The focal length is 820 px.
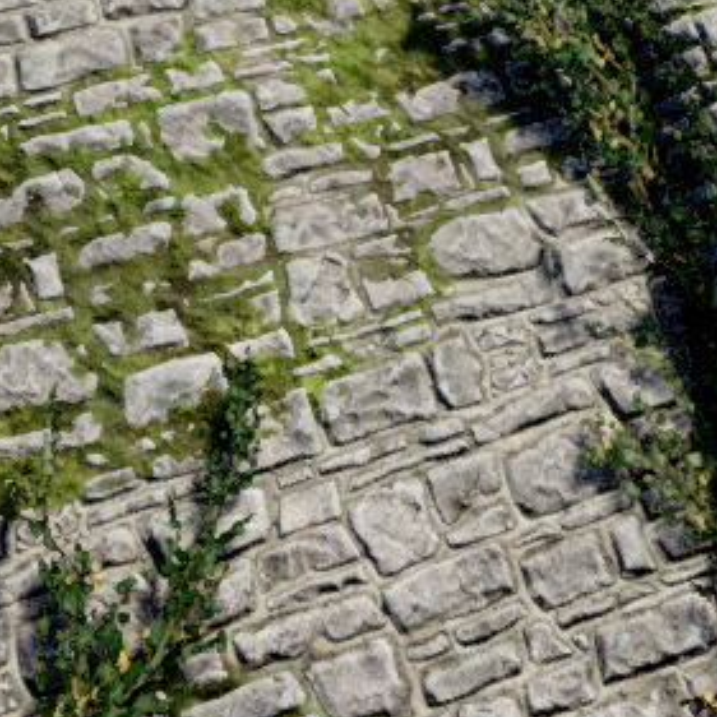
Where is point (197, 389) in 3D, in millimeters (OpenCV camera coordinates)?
(-1645, 278, 8350)

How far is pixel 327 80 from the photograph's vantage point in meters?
8.98

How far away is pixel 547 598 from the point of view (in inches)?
360

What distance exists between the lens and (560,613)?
917 centimetres

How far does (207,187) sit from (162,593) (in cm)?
401

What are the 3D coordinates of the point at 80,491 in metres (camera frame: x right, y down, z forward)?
(-2.70, 1.24, 7.99)

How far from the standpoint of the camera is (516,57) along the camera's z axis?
30.7 ft

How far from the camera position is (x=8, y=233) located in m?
7.93

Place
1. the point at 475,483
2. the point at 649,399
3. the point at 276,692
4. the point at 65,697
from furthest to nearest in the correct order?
the point at 649,399 > the point at 475,483 > the point at 276,692 > the point at 65,697

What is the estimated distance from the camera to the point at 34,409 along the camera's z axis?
25.9ft

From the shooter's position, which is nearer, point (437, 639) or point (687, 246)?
point (437, 639)

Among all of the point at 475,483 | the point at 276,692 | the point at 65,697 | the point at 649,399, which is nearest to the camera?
the point at 65,697

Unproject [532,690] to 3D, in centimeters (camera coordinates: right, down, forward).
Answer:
(156, 304, 903)

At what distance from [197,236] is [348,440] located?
2.60 m

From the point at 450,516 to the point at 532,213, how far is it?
3.41 m

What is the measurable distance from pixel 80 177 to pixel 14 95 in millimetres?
1180

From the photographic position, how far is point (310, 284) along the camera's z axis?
8744mm

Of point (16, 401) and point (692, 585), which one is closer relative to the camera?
point (16, 401)

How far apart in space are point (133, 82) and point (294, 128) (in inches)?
73.6

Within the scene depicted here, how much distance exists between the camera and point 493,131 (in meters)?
9.46

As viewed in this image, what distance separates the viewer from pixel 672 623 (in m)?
9.48

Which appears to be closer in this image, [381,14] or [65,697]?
[65,697]

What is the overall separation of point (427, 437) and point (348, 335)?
1296mm
